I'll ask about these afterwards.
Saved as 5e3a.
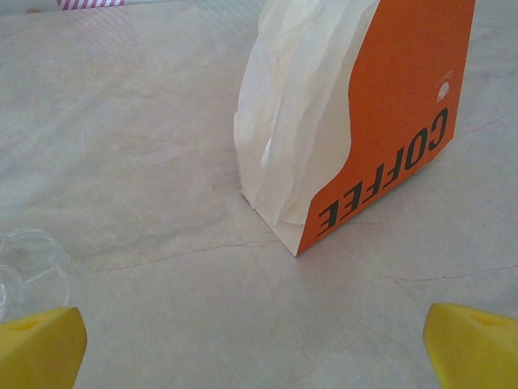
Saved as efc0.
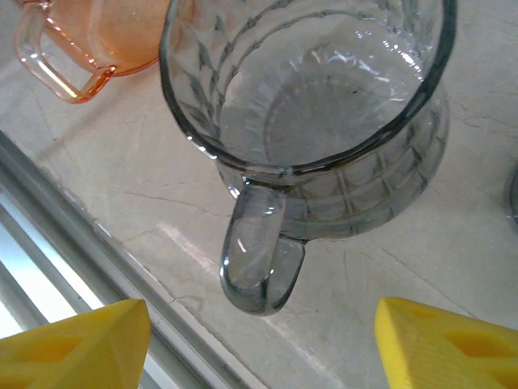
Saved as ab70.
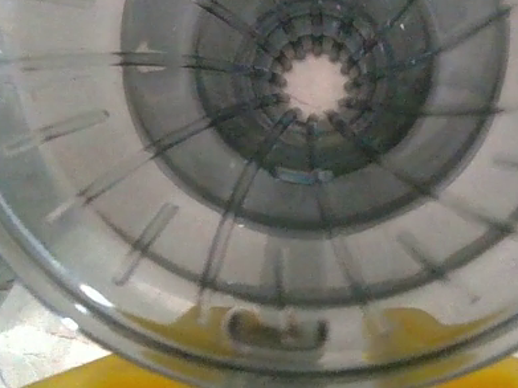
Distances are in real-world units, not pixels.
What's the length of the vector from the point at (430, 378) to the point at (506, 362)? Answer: roughly 1.7 centimeters
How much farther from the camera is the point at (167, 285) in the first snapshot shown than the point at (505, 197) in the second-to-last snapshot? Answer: 3.1 centimeters
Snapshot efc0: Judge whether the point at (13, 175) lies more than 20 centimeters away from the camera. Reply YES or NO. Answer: YES
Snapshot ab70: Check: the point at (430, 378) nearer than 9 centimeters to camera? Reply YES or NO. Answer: YES
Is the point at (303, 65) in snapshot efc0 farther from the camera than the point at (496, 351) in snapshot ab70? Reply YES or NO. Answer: YES
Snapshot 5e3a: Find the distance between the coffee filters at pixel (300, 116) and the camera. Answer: roughly 15.0 centimeters
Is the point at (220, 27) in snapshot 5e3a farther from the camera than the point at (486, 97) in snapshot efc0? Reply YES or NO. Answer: YES
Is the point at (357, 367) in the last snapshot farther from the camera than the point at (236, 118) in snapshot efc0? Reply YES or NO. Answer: NO
